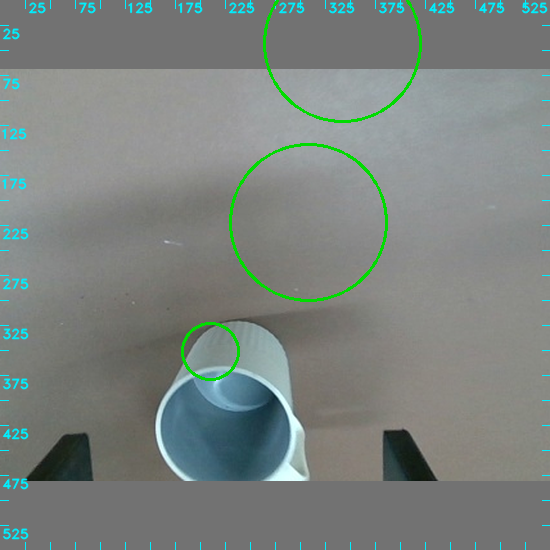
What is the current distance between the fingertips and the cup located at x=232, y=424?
0.218 metres
